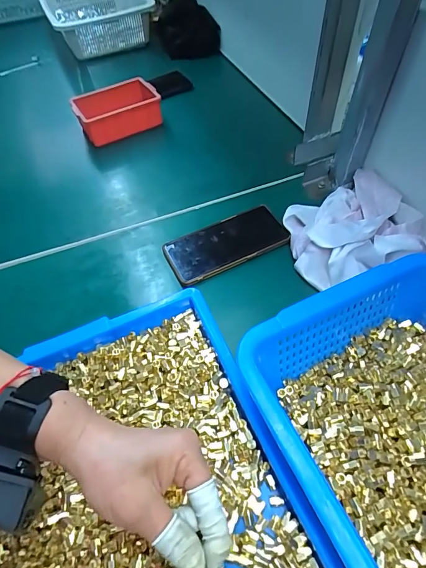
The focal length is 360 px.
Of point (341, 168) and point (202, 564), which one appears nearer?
point (202, 564)

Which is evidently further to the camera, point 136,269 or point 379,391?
point 136,269

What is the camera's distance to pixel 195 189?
0.578 meters

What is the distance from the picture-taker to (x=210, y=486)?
23.1 centimetres

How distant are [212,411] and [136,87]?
1.991 ft

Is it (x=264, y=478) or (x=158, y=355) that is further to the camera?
(x=158, y=355)

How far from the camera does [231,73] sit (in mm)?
816

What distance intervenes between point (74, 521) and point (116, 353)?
0.482 ft

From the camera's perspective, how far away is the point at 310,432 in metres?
0.329

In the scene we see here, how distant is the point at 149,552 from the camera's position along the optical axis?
0.935 feet

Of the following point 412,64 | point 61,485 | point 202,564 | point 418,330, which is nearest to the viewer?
point 202,564

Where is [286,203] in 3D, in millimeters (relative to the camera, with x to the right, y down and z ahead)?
(110, -120, 537)

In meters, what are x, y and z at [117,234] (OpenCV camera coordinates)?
(-0.137, -0.071, 0.515)

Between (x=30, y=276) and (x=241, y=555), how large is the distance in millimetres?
399

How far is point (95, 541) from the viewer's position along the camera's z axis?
0.954ft

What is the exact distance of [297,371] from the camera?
14.37 inches

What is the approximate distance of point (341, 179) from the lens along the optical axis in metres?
0.543

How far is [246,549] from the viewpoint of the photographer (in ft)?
0.953

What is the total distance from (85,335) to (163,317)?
8.2 cm

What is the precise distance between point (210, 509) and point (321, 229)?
0.341m

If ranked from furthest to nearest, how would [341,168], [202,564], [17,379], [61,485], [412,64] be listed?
[341,168] > [412,64] > [61,485] > [17,379] > [202,564]

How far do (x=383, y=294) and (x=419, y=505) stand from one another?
17.7 centimetres

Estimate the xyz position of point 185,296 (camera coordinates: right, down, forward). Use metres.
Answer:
(-0.030, 0.013, 0.395)
